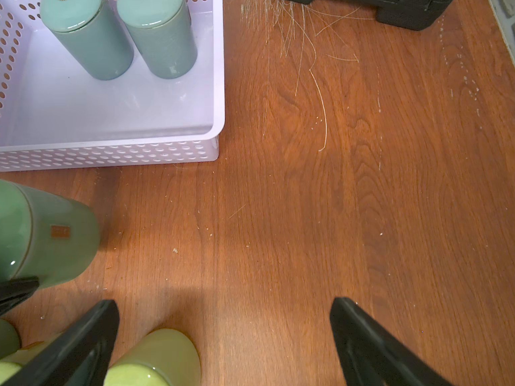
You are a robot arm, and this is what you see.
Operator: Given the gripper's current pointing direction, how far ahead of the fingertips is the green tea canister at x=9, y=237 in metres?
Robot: 0.056 metres
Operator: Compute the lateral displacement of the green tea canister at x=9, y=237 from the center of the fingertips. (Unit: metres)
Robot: 0.147 metres left
